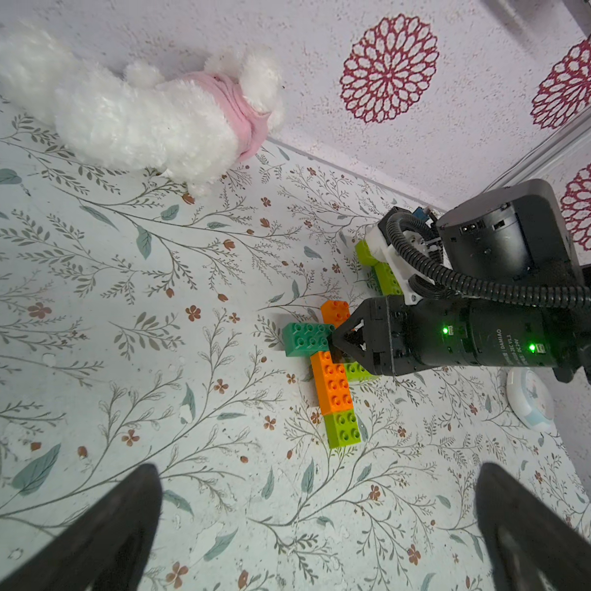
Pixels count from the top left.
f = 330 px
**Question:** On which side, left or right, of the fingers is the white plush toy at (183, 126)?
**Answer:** left

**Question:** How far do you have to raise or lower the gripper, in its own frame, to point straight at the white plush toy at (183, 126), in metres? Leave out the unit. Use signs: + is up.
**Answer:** 0.078

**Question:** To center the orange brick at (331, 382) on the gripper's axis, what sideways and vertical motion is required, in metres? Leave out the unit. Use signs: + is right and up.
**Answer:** 0.009, -0.167

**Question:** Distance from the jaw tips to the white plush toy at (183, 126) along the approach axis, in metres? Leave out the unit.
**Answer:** 0.298

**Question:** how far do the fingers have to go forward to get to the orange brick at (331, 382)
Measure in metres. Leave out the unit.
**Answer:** 0.229

